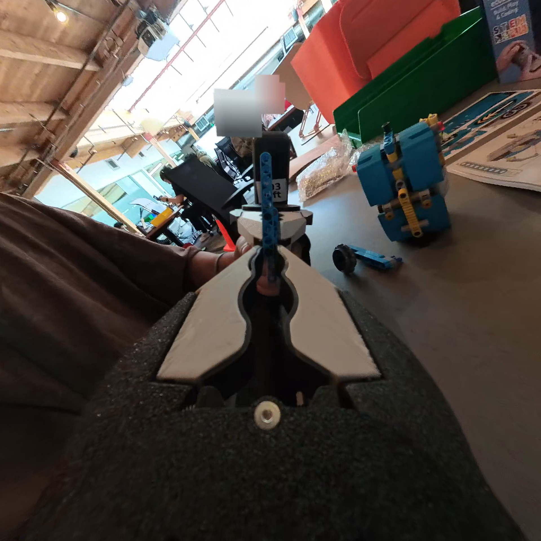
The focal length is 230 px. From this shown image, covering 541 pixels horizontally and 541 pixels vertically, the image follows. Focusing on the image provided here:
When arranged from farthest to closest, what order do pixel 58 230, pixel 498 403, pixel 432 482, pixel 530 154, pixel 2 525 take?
pixel 58 230, pixel 530 154, pixel 2 525, pixel 498 403, pixel 432 482

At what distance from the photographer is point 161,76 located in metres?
4.86

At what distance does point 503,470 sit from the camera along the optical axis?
0.12 m

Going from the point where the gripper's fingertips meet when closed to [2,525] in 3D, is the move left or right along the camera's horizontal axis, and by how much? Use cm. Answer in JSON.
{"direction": "left", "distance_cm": 19.9}

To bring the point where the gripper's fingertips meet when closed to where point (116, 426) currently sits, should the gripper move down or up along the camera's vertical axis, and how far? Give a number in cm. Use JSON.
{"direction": "down", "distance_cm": 5.2}

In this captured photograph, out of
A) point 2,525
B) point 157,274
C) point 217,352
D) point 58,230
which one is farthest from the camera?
point 157,274

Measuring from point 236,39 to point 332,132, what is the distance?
5962 millimetres

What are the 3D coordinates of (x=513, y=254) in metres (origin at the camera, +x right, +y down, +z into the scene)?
(0.210, -0.014, 0.196)

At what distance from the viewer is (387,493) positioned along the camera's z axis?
4.1 centimetres

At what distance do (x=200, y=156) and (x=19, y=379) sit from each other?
4.36 metres

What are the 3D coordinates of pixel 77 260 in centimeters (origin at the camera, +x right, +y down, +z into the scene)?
(-27.8, -1.4, 32.7)

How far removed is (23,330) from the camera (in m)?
0.24

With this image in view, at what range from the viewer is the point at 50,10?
304.5 cm

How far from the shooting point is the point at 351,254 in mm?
281

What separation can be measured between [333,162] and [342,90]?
290 mm

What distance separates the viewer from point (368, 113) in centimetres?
43.7

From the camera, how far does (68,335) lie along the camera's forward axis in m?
0.26

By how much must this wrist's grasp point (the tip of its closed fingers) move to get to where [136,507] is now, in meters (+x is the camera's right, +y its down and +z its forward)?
(-0.022, 0.056, -0.113)

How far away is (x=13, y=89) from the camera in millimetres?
3463

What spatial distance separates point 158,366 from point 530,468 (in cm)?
19.2

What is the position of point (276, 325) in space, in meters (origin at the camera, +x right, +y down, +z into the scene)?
(0.009, 0.074, 0.305)

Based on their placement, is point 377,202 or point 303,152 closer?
point 377,202

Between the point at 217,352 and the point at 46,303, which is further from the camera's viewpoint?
the point at 46,303

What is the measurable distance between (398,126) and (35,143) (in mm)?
6578

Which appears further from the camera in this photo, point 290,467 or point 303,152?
point 303,152

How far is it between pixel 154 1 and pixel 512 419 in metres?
6.01

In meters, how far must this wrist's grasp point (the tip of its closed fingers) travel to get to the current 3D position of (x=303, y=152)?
0.96
